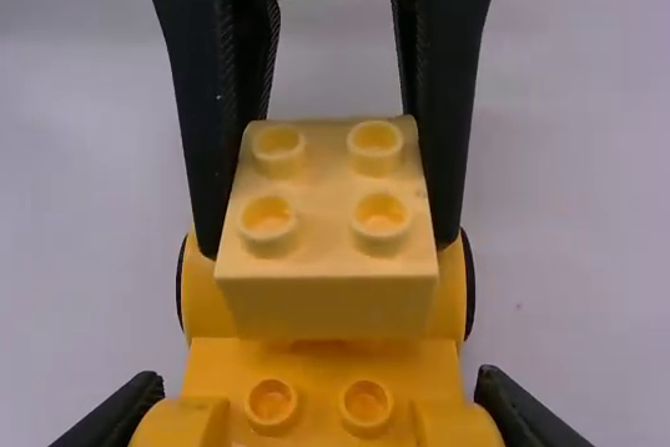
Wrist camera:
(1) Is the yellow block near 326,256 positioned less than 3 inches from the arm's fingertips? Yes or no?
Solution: Yes.
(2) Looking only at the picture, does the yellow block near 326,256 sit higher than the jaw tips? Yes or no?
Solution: Yes.
